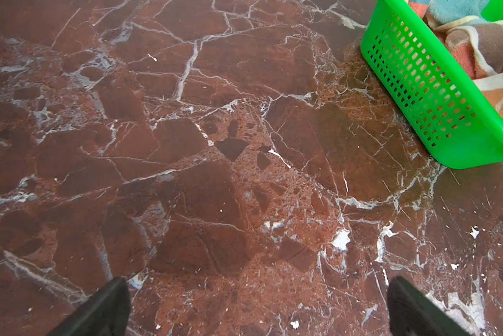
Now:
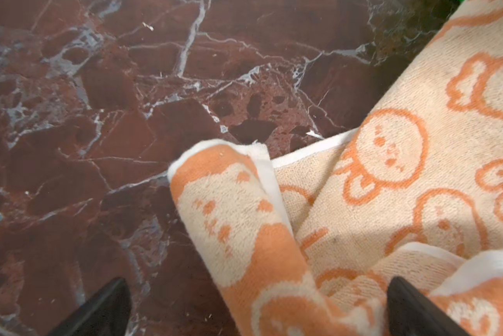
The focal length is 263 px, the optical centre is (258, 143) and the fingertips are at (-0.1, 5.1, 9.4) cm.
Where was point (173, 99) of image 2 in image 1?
[173, 117]
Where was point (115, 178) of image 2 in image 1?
[128, 173]
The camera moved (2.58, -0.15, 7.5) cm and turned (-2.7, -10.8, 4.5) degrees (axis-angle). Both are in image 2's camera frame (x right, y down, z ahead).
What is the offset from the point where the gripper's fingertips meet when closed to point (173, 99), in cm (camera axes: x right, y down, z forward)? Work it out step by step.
Match in image 1: (173, 117)
Lens distortion: small
Without the rotation = (173, 117) rotated by (2.7, 10.8, -4.5) degrees = (223, 110)
Parallax in x = 223 - 173 = 50 px
Pixels from centre = 223 - 258 = -35 px
Depth = (focal length · move right - pixels from centre · move ahead) / parallax = (263 · 2.58 - (-35) · 7.5) / 50 = (678.54 - (-262.5)) / 50 = 941.04 / 50 = 18.8 cm
Right of the camera ≈ -6.1 cm
Down from the camera ≈ -2.9 cm
Offset = (right, down, depth) - fingertips = (-6.1, -2.9, 18.8) - (-0.1, 5.1, 9.4) = (-6.0, -8.0, 9.4) cm
Between the fingers? no
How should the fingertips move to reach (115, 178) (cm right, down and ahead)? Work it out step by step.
Match in image 1: (128, 173)
Lens distortion: small
Without the rotation = (128, 173) rotated by (2.7, 10.8, -4.5) degrees = (187, 166)
Parallax in x = 187 - 115 = 72 px
Pixels from centre = 187 - 258 = -71 px
Depth = (focal length · move right - pixels from centre · move ahead) / parallax = (263 · 2.58 - (-71) · 7.5) / 72 = (678.54 - (-532.5)) / 72 = 1211.04 / 72 = 16.8 cm
Right of the camera = (x - centre x) · depth / focal length = (115 - 258) · 16.8 / 263 = -9.1 cm
Down from the camera = (y - centre y) · depth / focal length = (178 - 143) · 16.8 / 263 = 2.2 cm
Offset = (right, down, depth) - fingertips = (-9.1, 2.2, 16.8) - (-0.1, 5.1, 9.4) = (-9.0, -2.9, 7.4) cm
Between the fingers? no
